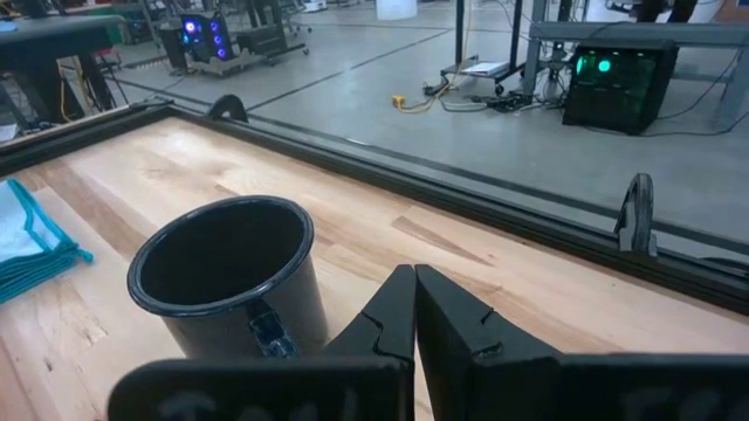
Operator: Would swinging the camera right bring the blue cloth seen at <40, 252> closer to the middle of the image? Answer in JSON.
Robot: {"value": "no"}
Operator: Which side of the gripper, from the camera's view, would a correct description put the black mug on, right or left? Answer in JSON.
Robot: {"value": "left"}
